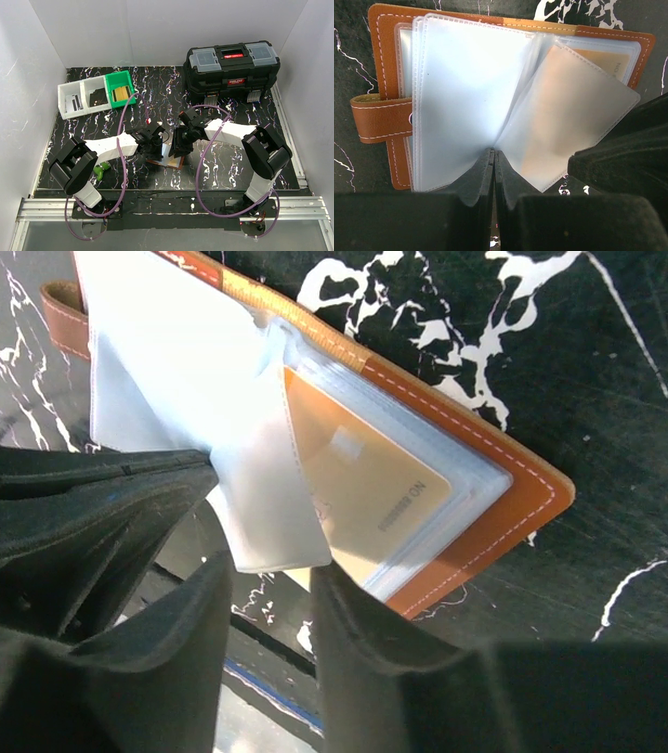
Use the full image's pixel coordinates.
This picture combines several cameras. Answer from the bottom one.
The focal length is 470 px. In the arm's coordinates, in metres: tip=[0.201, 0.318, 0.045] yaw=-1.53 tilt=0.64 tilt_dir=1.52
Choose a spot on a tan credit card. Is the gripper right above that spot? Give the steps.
Tan credit card: pixel (367, 493)
Going straight down, the gripper lands at: (274, 551)
Error right in the image ≈ 0.021 m
Error up in the image ≈ 0.027 m
Image right, in the arm's axes = (cos(yaw), sin(yaw)) = (cos(-1.53), sin(-1.53)) = (0.041, -0.999)
Image up, in the arm's axes = (-sin(yaw), cos(yaw)) = (0.999, 0.041)
Move = error right · image right + error up · image up = 0.021 · (0.041, -0.999) + 0.027 · (0.999, 0.041) = (0.028, -0.020) m
Target = tip + move = (0.201, 0.318) + (0.028, -0.020) = (0.229, 0.298) m
Length of the move = √(0.028² + (-0.020)²) = 0.034 m
Lined up (within 0.02 m)? 0.034 ≥ 0.02, so no
